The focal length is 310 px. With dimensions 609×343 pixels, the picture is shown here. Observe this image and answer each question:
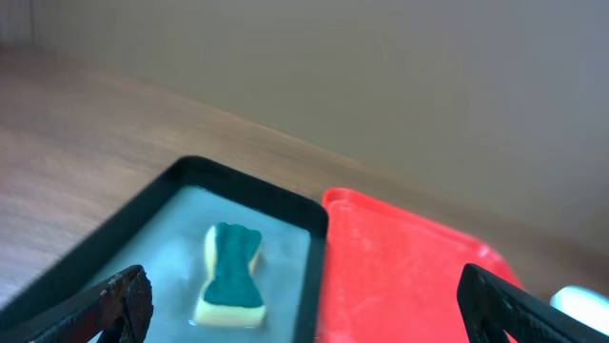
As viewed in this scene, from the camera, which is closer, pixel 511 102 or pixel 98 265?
pixel 98 265

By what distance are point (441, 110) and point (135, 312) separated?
597 mm

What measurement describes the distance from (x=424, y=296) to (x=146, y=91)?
56.3cm

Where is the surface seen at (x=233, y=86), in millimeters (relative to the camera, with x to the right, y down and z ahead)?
(-138, -163, 591)

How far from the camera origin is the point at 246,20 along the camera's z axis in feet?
1.754

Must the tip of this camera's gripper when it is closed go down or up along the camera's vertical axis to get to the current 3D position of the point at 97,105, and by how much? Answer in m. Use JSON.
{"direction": "up", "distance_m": 0.135}

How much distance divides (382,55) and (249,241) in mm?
409

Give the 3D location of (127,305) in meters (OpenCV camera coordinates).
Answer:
(-0.048, 0.036, 0.083)

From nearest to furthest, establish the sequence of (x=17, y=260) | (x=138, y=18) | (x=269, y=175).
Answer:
(x=17, y=260) < (x=269, y=175) < (x=138, y=18)

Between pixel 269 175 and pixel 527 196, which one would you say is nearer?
pixel 269 175

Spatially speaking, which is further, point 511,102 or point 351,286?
point 511,102

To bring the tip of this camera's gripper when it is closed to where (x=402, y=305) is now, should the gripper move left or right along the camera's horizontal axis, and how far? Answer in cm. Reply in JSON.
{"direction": "right", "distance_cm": 11.0}

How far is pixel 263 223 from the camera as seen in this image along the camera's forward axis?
0.371 meters

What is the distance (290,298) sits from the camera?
0.294 meters

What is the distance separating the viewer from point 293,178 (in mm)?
494

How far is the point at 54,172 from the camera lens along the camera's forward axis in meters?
0.324

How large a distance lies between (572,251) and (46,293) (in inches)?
34.50

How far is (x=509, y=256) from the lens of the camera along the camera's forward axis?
0.533 m

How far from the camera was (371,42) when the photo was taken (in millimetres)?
532

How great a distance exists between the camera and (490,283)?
80 mm

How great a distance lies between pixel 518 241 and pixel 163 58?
76.5 centimetres

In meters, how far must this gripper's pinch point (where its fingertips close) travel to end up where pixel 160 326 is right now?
0.194

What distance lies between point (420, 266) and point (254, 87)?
42.0 cm

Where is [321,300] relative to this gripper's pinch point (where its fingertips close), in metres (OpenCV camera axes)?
(0.016, 0.095, 0.212)

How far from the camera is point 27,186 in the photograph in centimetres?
29.8

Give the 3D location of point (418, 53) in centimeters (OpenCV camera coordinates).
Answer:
(19.6, -20.4, 53.4)

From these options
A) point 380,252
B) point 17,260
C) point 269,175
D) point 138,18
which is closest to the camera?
point 17,260
